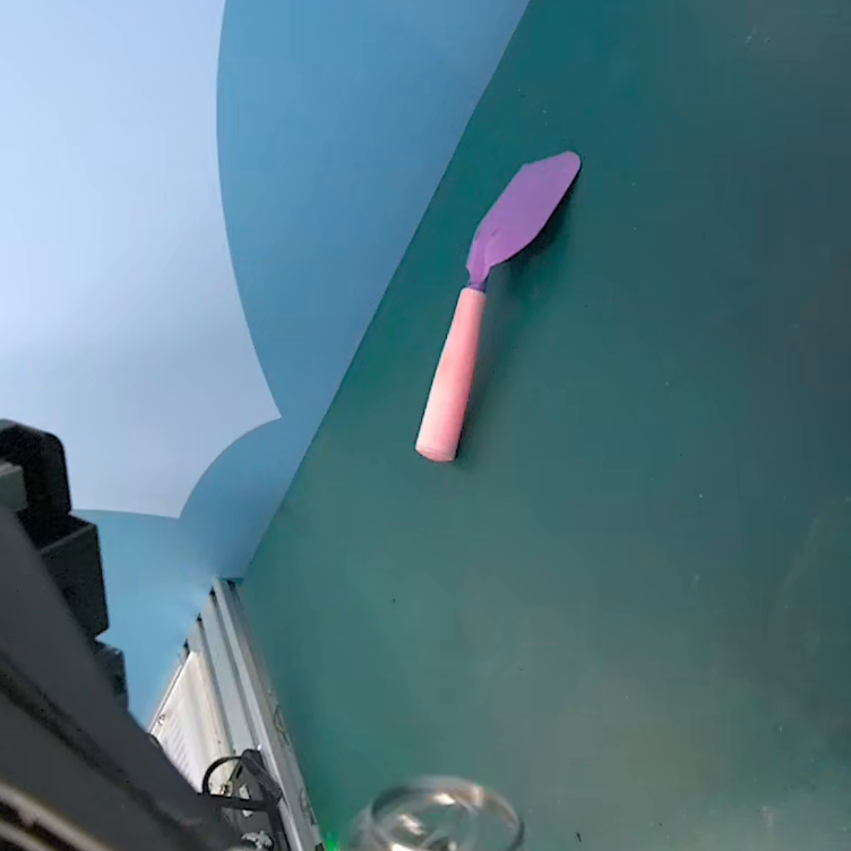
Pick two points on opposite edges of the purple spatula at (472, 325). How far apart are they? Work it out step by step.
True span: about 19.8 cm
Edges: (418, 450), (545, 159)
Apparent span = sqrt((545 - 418)^2 + (450 - 159)^2) = 318 px
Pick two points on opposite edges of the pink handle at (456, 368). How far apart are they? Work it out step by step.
True span: about 10.4 cm
Edges: (433, 459), (477, 288)
Apparent span = sqrt((477 - 433)^2 + (459 - 288)^2) = 177 px
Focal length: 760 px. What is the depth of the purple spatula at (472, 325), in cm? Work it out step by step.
Depth = focal length * true span / apparent span = 760 * 19.8 / 318 = 47.3 cm
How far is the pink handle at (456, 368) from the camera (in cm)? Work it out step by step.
Depth = focal length * true span / apparent span = 760 * 10.4 / 177 = 44.7 cm
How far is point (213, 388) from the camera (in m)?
0.665
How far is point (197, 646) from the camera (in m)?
0.728
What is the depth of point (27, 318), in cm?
58.8
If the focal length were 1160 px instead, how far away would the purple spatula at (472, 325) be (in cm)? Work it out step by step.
Depth = focal length * true span / apparent span = 1160 * 19.8 / 318 = 72.2 cm
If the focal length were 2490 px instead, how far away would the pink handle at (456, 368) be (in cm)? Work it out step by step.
Depth = focal length * true span / apparent span = 2490 * 10.4 / 177 = 146.3 cm
